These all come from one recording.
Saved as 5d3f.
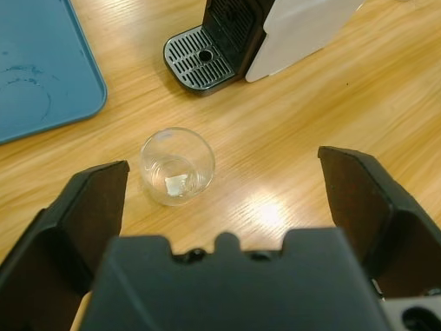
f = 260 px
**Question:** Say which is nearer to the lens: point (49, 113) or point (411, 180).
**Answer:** Point (49, 113).

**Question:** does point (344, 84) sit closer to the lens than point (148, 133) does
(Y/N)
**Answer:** N.

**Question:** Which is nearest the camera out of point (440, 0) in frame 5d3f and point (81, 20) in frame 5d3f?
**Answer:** Point (81, 20) in frame 5d3f.

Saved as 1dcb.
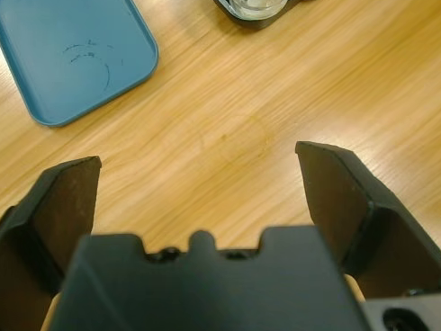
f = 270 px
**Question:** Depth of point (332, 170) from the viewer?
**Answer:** 3.9 inches.

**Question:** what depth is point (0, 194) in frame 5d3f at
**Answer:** 10.7 inches.

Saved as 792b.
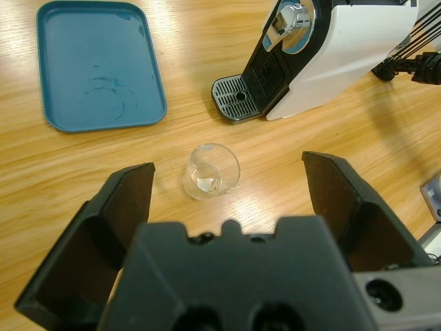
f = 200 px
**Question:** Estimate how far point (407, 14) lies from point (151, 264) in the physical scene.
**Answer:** 16.3 inches.

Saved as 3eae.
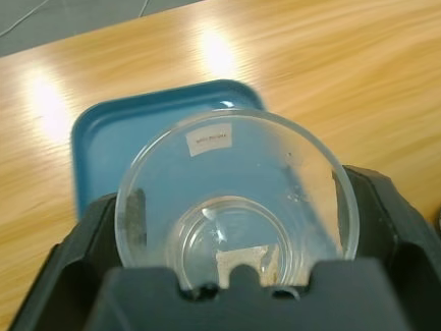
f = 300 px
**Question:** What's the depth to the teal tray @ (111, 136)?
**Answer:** 11.0 inches.

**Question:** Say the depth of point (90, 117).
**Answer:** 11.1 inches.

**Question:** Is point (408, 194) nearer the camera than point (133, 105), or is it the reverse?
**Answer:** Point (408, 194).

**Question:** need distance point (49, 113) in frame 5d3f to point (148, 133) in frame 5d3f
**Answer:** 4.5 inches.

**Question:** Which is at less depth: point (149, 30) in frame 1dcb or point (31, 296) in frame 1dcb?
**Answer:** Point (31, 296) in frame 1dcb.

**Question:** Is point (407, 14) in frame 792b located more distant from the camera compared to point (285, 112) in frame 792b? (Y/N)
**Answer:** N.

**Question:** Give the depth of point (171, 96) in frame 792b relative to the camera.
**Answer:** 14.2 inches.

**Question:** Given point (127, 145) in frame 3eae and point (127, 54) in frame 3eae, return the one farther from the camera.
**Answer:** Point (127, 54) in frame 3eae.

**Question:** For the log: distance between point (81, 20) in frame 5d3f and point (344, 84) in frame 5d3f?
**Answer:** 15.9 inches.

